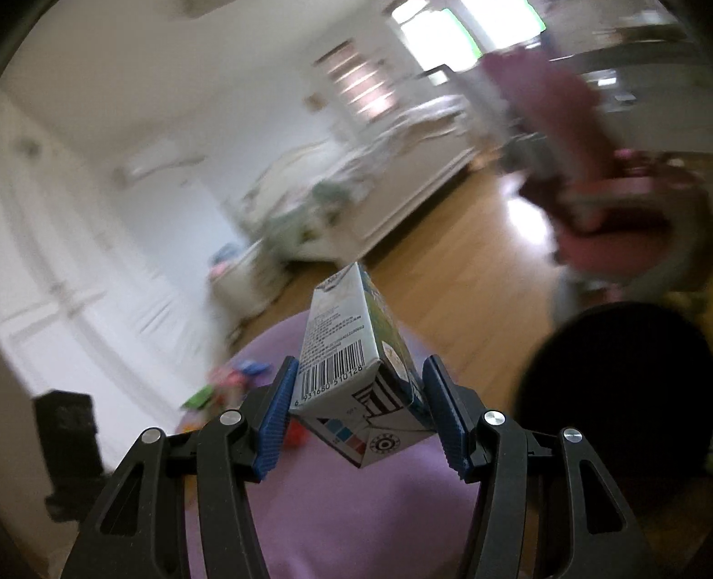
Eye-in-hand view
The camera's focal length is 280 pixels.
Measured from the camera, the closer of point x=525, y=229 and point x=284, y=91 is point x=525, y=229.
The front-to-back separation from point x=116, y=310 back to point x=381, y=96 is 2.62 m.
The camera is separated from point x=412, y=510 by 0.16 m.
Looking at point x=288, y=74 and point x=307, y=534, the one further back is point x=288, y=74.
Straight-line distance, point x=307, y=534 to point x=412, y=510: 0.09 m.
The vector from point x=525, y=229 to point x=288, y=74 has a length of 4.10 m.
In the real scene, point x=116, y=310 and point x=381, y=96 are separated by 4.29 m, point to point.
